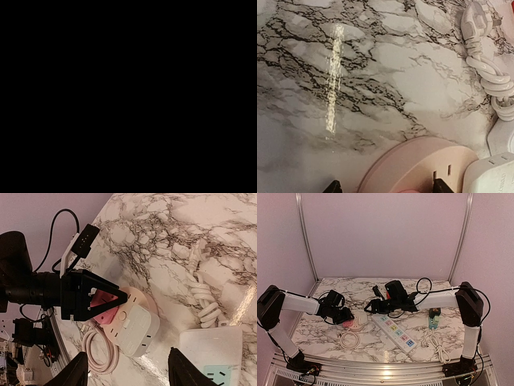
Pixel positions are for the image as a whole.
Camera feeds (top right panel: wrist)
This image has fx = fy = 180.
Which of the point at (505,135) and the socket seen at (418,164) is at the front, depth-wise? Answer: socket seen at (418,164)
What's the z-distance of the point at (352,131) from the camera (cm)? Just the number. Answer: 10.3
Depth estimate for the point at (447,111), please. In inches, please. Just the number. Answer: 5.4
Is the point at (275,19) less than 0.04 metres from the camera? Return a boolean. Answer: False
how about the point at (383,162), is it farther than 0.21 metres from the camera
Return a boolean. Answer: False
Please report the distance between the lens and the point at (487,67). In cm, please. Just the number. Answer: 13.2
